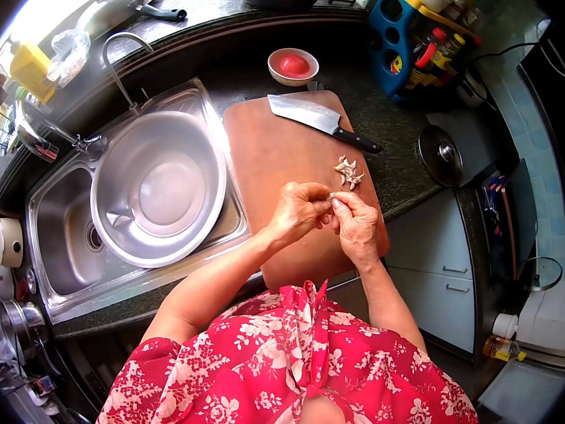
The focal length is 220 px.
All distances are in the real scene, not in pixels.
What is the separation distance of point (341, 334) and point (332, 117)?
413mm

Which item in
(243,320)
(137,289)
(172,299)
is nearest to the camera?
(243,320)

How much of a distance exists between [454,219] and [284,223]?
672mm

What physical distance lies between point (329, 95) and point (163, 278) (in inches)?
21.76

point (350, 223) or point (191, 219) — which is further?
point (191, 219)

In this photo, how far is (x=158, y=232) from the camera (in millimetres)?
463

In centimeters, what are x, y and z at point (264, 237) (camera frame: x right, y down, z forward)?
(-2.3, 3.3, 28.1)

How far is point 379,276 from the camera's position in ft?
0.953

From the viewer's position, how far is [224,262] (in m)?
0.279

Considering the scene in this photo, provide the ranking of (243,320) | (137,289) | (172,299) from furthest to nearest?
(137,289) > (172,299) > (243,320)

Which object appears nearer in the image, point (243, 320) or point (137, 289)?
point (243, 320)

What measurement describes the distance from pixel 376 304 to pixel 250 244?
214 millimetres

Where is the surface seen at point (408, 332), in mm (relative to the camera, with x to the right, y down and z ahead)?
(202, 192, 264)

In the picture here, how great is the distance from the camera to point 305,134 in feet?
1.398

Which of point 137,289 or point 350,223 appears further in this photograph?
point 137,289

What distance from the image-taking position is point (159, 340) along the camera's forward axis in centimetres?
18.2

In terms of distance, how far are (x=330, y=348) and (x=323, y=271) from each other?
0.226m

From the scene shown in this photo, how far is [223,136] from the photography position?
0.437 m

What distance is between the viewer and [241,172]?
399 millimetres

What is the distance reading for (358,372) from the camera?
0.147 m

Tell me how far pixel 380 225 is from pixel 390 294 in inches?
6.73

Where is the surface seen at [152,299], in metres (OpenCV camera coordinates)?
(-0.282, 0.189, 0.383)

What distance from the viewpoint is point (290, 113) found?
1.393ft
